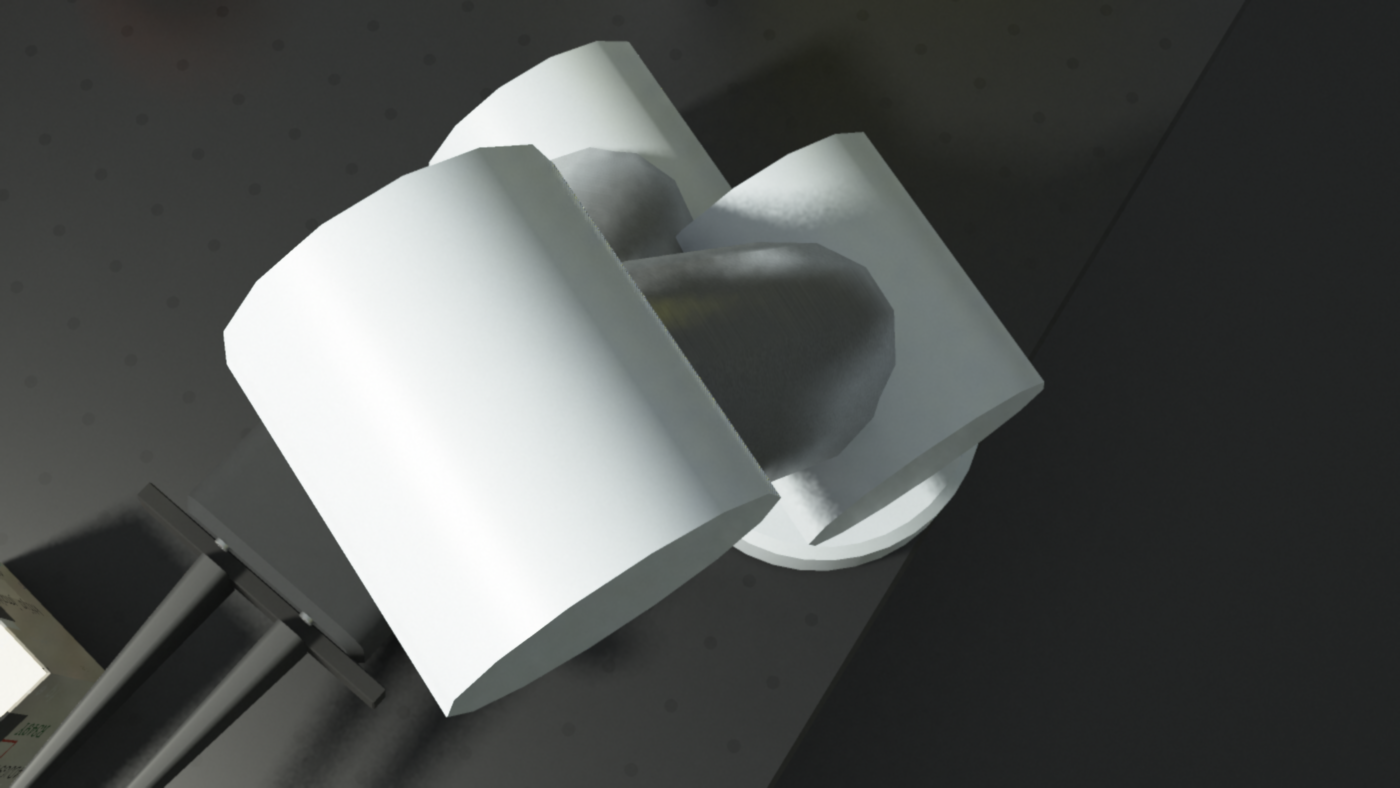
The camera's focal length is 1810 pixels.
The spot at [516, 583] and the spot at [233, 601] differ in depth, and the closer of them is the spot at [516, 583].
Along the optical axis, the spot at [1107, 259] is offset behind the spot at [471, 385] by 42.4 inches.
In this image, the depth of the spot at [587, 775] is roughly 24.9 inches.
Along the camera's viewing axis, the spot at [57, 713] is 23.7 inches out.
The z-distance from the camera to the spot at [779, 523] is 24.3 inches.
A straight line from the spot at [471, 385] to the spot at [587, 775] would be 11.9 inches long.
